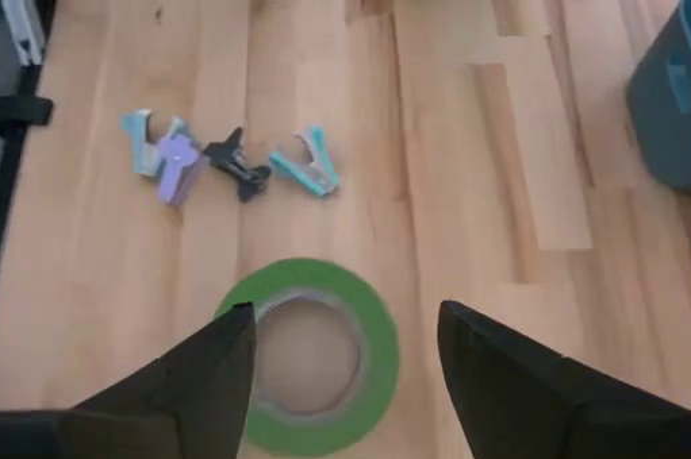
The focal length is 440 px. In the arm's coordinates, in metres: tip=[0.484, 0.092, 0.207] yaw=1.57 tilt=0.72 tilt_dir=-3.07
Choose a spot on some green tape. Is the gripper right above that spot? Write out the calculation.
Green tape: at (287, 438)
Going straight down, the gripper lands at: (344, 378)
Error right in the image ~ -0.034 m
Error up in the image ~ -0.037 m
Image right, in the arm's axes = (cos(yaw), sin(yaw)) = (cos(1.57), sin(1.57)) = (0.001, 1.000)
Image up, in the arm's axes = (-sin(yaw), cos(yaw)) = (-1.000, 0.001)
Move = error right * image right + error up * image up = -0.034 * (0.001, 1.000) + (-0.037) * (-1.000, 0.001) = (0.037, -0.034) m
New position = tip + move = (0.484, 0.092) + (0.037, -0.034) = (0.521, 0.058) m
Length of the move = sqrt(0.037**2 + (-0.034)**2) = 0.050 m
Lined up (within 0.02 m)? 0.050 >= 0.02, so no
